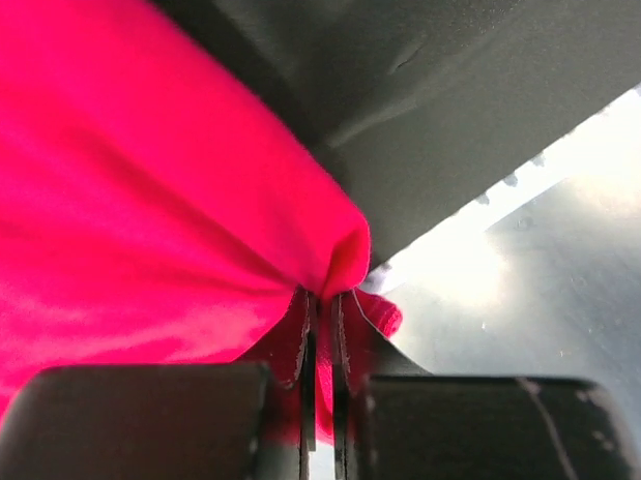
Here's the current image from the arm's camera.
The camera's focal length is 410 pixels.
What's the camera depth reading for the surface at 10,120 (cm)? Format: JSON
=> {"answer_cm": 11.5}
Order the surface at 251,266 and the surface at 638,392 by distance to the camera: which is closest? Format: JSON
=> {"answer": "surface at 251,266"}
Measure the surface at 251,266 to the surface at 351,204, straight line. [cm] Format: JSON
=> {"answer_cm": 4.2}
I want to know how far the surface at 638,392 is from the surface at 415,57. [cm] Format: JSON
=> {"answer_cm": 23.5}
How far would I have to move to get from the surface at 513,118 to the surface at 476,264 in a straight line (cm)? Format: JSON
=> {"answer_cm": 6.2}
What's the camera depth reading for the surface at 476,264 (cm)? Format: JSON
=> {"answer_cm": 16.2}
